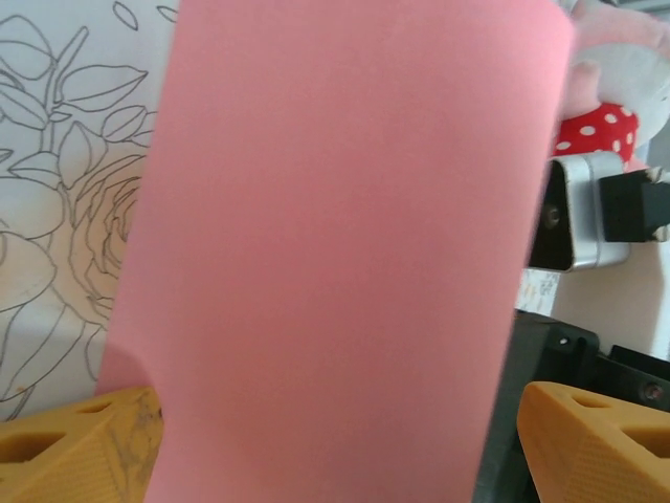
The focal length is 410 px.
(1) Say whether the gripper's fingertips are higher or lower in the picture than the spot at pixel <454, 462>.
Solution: Higher.
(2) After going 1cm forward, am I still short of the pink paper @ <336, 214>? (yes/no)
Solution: Yes.
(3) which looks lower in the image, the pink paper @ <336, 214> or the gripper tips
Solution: The gripper tips.
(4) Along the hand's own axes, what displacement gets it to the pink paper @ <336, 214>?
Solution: Left 0.1cm, up 3.9cm and forward 2.0cm.
